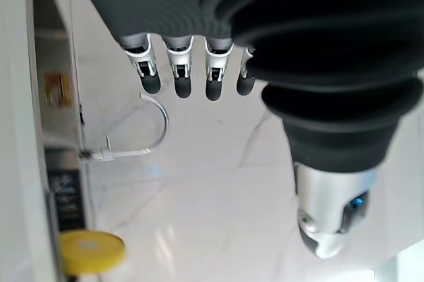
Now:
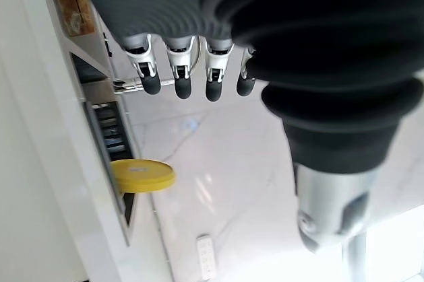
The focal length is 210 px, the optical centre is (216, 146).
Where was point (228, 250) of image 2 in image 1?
out of view
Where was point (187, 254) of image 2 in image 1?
out of view
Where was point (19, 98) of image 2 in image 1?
out of view
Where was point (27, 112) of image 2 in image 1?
out of view
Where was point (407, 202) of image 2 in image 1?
hidden
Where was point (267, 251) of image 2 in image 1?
out of view
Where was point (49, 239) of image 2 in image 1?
out of view
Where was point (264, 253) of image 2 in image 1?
out of view
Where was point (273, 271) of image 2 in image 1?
out of view
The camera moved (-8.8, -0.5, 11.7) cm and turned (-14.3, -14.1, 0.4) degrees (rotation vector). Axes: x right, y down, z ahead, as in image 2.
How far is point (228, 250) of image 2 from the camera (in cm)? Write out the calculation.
In image 1: out of view, so can't triangulate
Depth ≈ 97.4 cm
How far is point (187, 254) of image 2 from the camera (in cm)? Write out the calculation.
In image 1: out of view, so can't triangulate
Depth ≈ 93.9 cm
